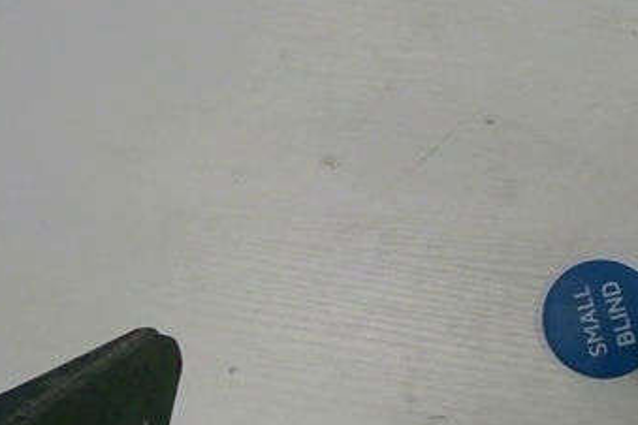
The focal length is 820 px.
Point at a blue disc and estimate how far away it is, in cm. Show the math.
Position in the image: (601, 318)
Edge pixels: (577, 371), (623, 263)
Size in the image = sqrt((623 - 577)^2 + (371 - 263)^2) = 117 px
True size ≈ 4.9 cm
Distance from the camera = focal length * true size / size in the image = 820 * 4.9 / 117 = 34.3 cm
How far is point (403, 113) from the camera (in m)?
0.360
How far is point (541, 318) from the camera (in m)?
0.338
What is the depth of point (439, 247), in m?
0.346
